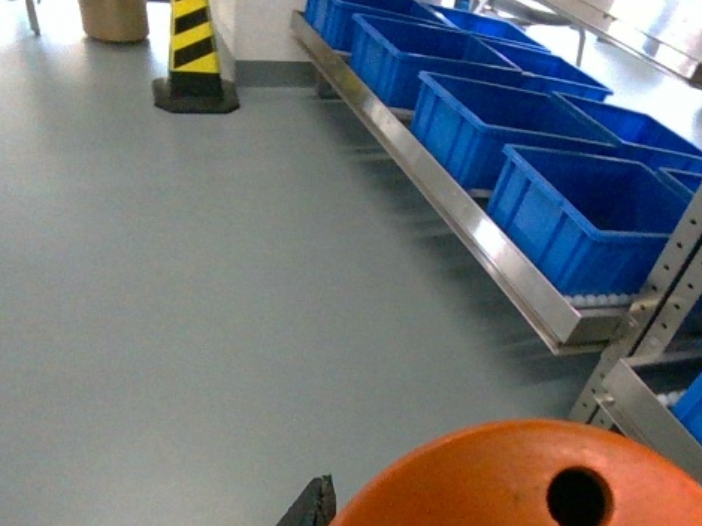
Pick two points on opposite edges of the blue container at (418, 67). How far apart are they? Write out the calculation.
True size ~ 56.2 cm
Endpoints: (351, 56), (514, 83)
Apparent size = sqrt((514 - 351)**2 + (83 - 56)**2) = 165 px
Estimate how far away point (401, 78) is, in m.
1.810
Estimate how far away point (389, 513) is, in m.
0.078
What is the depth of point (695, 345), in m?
1.240
